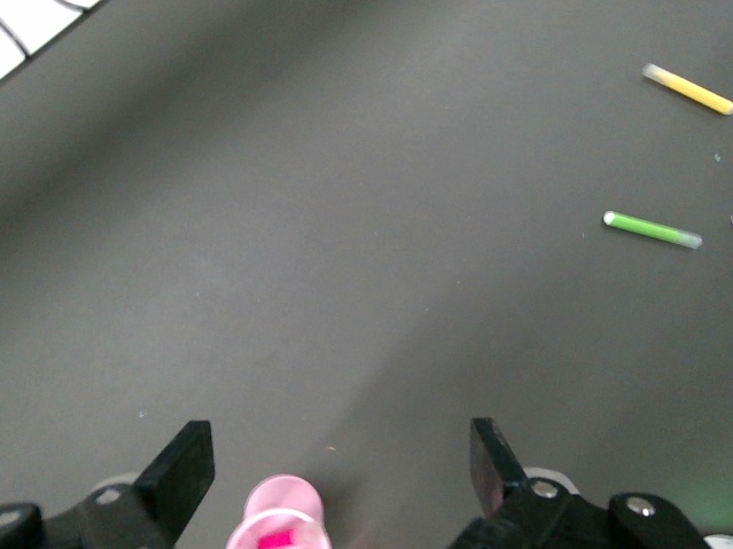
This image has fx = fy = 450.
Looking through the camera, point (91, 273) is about 47.7 centimeters away.
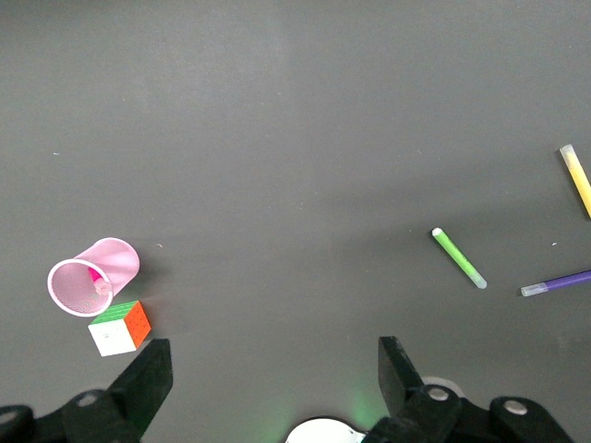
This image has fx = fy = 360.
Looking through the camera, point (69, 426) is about 9.4 centimeters away.
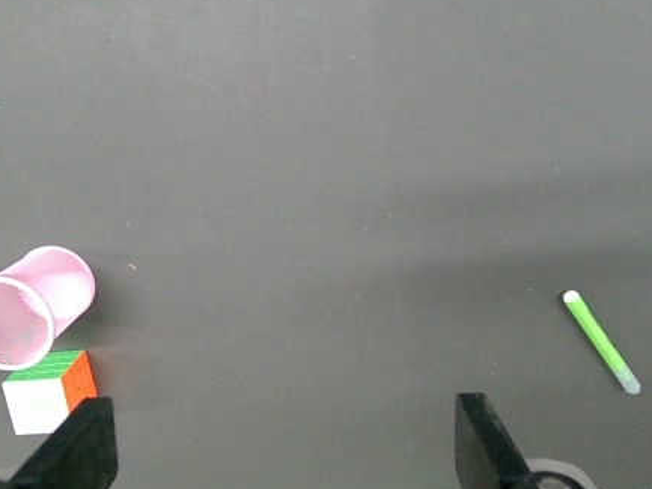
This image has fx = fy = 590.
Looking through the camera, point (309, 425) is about 64.2 centimeters away.
